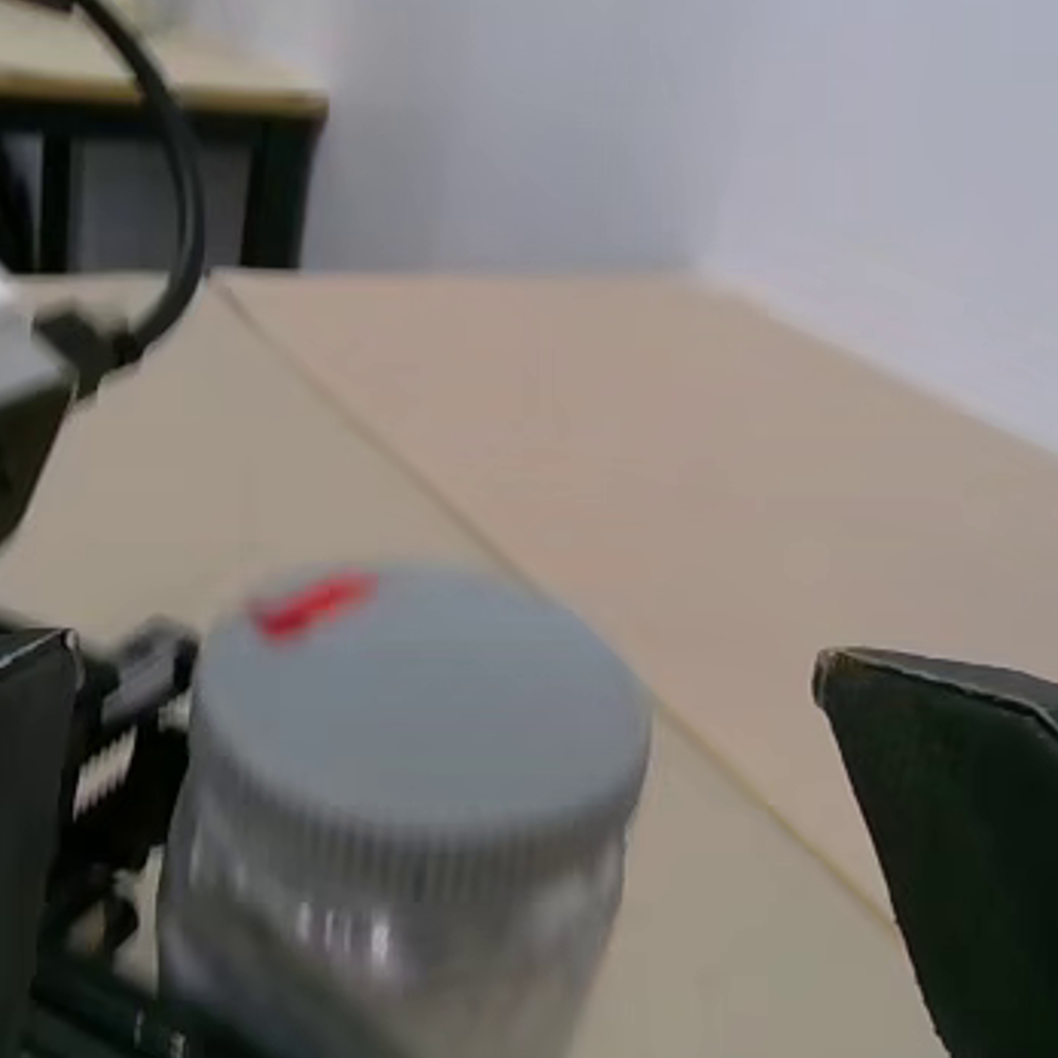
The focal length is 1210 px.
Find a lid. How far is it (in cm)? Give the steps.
Pixel: (416, 730)
Edges: (193, 734), (647, 734)
Span in the image = 647 - 193 = 454 px
Actual span ≈ 4.9 cm
Depth = focal length × actual span / span in the image = 1210 × 4.9 / 454 = 13.1 cm
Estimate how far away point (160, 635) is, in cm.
21.2
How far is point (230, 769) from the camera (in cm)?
12.3
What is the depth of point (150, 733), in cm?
20.5
